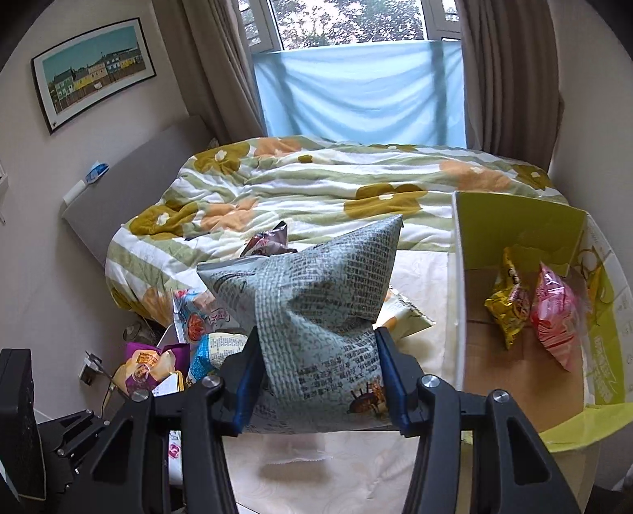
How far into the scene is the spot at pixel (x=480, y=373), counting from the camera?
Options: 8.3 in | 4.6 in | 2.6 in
8.3 in
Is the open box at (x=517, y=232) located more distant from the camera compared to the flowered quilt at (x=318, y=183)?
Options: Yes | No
No
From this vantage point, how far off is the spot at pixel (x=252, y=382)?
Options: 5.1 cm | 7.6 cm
7.6 cm
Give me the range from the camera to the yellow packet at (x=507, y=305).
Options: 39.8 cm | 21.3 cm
21.3 cm
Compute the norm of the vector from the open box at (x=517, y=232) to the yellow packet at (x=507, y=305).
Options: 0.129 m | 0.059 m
0.129 m
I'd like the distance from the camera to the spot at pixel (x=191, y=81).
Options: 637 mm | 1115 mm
1115 mm
